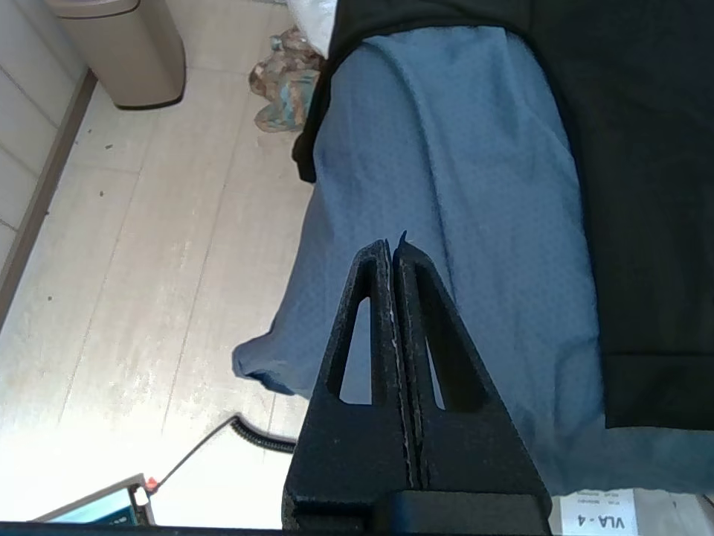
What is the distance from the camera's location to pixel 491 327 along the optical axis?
15.86 inches

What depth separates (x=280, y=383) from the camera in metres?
0.535

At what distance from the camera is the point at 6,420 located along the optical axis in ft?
3.121

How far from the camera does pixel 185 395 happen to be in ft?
3.164

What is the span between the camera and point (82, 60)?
3.755 feet

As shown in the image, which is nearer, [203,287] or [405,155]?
[405,155]

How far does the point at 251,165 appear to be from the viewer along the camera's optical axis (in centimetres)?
113.9

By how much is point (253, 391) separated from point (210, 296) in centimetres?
22.4

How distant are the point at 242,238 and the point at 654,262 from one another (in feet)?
2.765

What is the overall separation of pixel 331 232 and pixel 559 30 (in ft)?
0.983

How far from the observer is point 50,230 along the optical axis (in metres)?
1.070

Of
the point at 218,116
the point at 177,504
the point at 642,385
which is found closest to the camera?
the point at 642,385

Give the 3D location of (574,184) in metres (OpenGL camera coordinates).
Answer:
(0.193, 0.074, -0.437)

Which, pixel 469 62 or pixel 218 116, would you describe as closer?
pixel 469 62

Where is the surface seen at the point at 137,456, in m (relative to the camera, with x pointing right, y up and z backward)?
(-0.432, -0.370, -0.927)

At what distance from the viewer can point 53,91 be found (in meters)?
1.066

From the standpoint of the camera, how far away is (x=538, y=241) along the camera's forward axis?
42.1 centimetres

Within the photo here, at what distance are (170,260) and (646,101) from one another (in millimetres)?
919

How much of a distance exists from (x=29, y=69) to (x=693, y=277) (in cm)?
120.1

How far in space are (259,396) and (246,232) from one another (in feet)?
1.182

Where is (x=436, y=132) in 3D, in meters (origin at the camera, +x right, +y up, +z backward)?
(0.072, 0.123, -0.447)

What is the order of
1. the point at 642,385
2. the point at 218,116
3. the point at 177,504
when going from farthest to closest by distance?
the point at 218,116, the point at 177,504, the point at 642,385

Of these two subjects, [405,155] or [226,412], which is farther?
[226,412]
